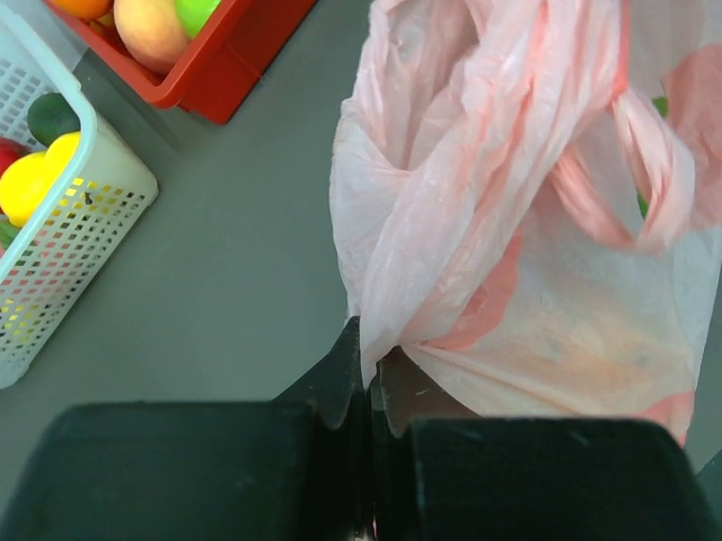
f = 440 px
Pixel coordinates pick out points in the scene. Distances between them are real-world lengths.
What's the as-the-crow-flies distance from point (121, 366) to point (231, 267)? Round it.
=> Around 0.15 m.
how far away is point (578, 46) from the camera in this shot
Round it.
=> Around 0.10 m.
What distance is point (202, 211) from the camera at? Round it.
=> Around 0.40 m.
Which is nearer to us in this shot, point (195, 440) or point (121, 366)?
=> Point (195, 440).
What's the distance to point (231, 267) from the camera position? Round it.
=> Around 0.38 m.
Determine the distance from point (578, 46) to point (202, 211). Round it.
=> Around 0.36 m.
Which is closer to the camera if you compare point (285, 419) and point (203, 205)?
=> Point (285, 419).
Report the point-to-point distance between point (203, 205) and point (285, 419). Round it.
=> Around 0.40 m.
